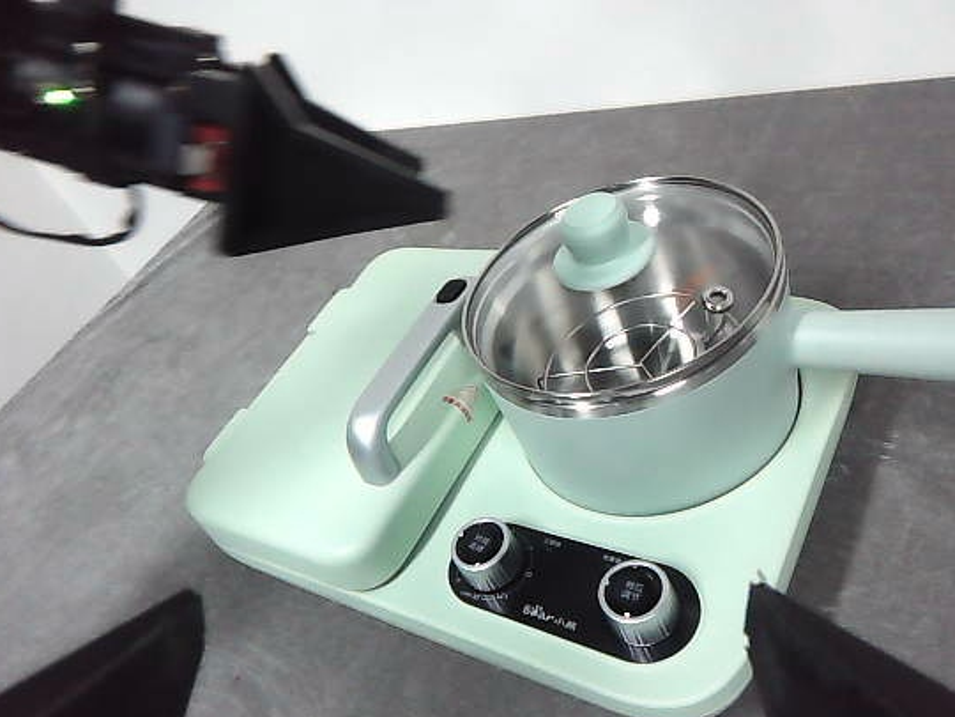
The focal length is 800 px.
Operator: With 12 o'clock as straight ahead, which is closer to the direction of the knob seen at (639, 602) for a viewer at the camera looking where it looks: 3 o'clock or 9 o'clock? Format: JSON
Robot: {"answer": "3 o'clock"}
Operator: Treating the image as a 2D array with row 0 at the bottom, is the lid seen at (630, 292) in a higher-numbered row than the knob? Format: JSON
Robot: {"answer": "yes"}
Operator: If the lid switched sides relative to the gripper, would it end up on the camera's left? Format: JSON
Robot: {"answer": "yes"}
Operator: Moving sideways, through which edge could the lid leave the frame after the shorter trip: right or left? Format: JSON
Robot: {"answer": "right"}
